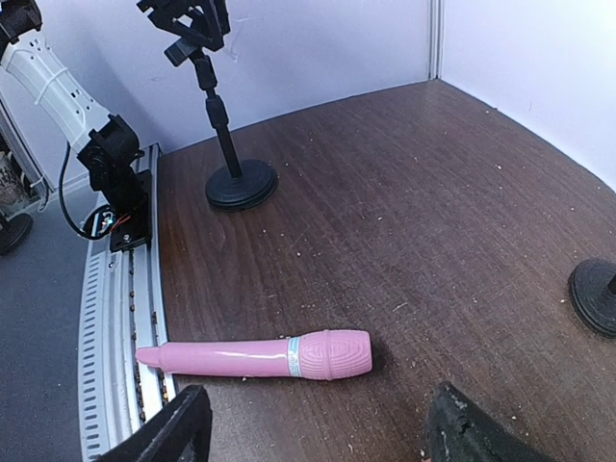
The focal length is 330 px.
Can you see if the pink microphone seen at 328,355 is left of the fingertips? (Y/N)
N
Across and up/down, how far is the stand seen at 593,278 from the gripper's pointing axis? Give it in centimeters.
32.4 centimeters to the right, 7.8 centimeters down
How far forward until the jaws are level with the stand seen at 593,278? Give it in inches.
~6.8 inches
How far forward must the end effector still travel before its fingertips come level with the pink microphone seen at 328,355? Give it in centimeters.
~12.7 centimeters
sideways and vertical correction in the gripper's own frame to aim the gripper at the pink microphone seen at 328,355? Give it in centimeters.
1.1 centimeters to the right, 10.8 centimeters down
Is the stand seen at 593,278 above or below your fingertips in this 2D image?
above
